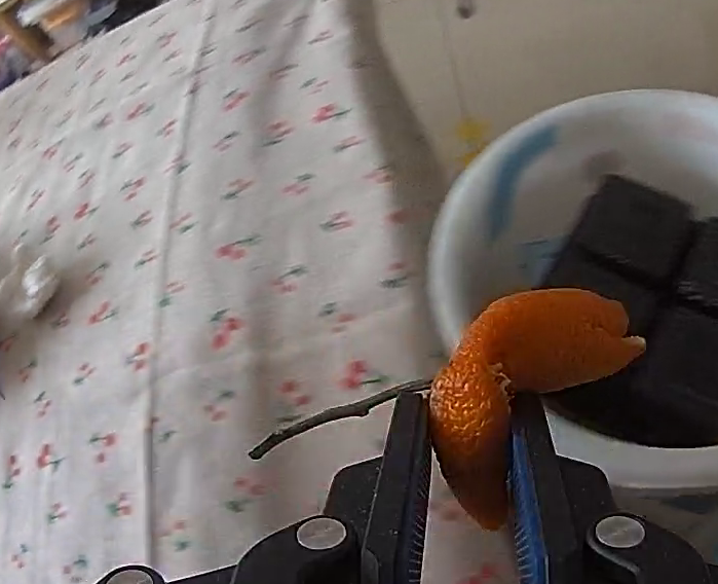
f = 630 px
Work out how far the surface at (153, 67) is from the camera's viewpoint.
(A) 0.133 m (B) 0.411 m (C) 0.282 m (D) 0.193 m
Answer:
(B) 0.411 m
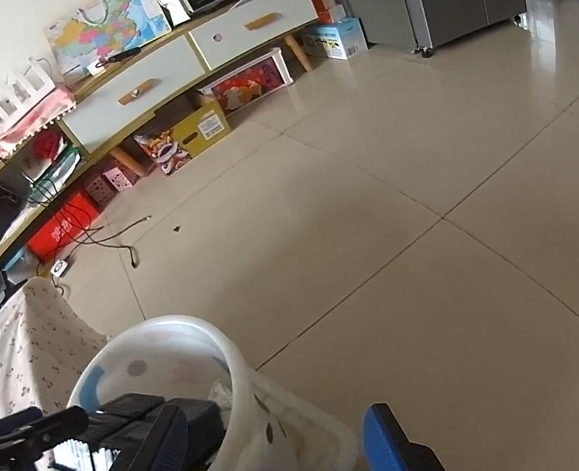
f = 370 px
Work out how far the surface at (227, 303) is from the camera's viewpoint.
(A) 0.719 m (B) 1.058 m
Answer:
(A) 0.719 m
